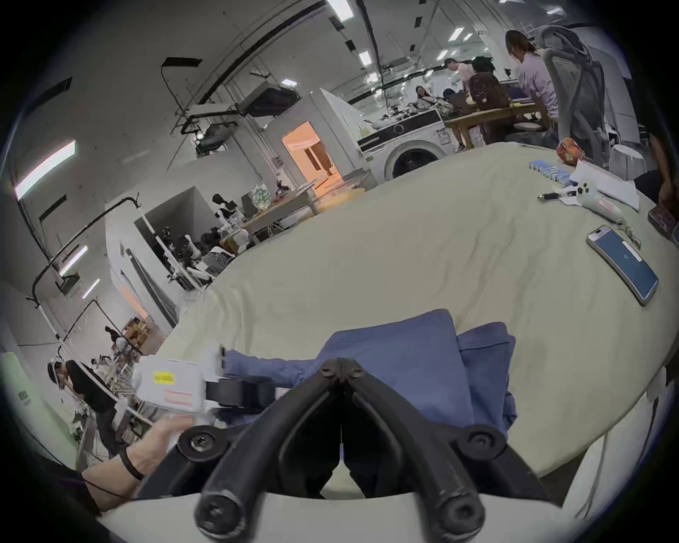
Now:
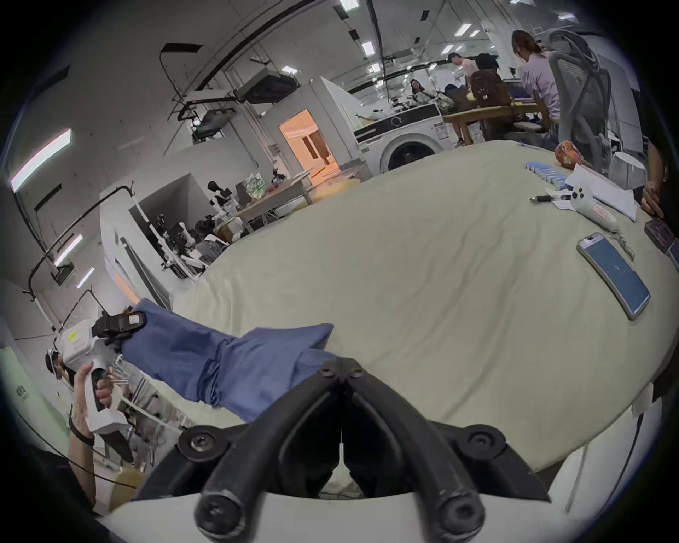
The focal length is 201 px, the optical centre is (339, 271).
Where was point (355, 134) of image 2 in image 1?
[359, 143]
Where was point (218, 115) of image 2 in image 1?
[221, 128]
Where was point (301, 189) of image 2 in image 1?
[306, 200]
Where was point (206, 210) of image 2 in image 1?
[211, 223]
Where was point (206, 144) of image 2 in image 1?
[210, 157]
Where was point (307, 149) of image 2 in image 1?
[310, 161]
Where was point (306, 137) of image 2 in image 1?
[308, 149]
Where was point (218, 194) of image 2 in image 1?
[222, 207]
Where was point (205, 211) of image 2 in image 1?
[210, 224]
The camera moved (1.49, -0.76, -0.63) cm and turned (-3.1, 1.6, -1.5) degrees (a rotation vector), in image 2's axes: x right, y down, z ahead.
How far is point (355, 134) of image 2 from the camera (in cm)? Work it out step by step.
In image 1: (359, 143)
Lens distortion: too large to triangulate
Depth ≈ 110.9 cm
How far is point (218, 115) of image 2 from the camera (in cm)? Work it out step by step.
In image 1: (221, 128)
Lens distortion: too large to triangulate
Depth ≈ 359.9 cm
